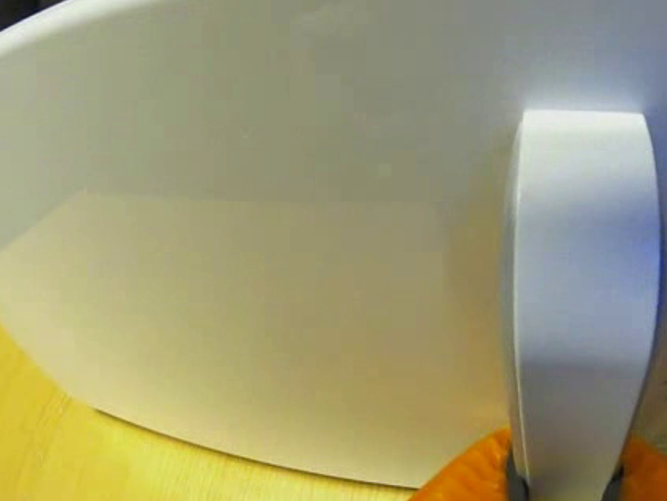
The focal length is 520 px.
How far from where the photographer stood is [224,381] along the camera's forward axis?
0.179 m

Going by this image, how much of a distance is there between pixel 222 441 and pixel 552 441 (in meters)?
0.192

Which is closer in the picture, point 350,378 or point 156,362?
point 350,378

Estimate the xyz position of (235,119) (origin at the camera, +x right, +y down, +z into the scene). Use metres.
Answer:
(-0.021, -0.027, 0.096)

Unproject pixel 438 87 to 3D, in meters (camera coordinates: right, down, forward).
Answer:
(0.015, -0.029, 0.076)

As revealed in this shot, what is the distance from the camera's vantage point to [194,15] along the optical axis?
3.31 inches

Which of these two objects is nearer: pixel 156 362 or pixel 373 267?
pixel 373 267

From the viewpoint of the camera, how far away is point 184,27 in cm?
8.7

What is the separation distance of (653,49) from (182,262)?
12.2cm

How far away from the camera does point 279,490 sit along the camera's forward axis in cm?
23.9

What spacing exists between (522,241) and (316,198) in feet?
0.157

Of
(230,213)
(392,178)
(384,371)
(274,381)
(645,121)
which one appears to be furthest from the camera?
(274,381)

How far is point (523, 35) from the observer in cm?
6.5

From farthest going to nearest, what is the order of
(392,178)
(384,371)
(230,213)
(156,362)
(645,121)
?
(156,362) > (384,371) > (230,213) > (392,178) > (645,121)

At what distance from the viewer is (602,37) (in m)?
0.060

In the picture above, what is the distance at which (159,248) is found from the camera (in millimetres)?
135

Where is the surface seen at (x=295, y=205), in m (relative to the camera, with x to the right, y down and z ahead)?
(-0.008, -0.010, 0.105)

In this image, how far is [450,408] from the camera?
143 mm

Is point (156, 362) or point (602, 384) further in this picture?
point (156, 362)

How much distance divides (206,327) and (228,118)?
3.21 inches

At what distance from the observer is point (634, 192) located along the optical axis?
60mm

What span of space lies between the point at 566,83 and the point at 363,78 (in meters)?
0.033

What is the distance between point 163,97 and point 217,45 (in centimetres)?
2.1
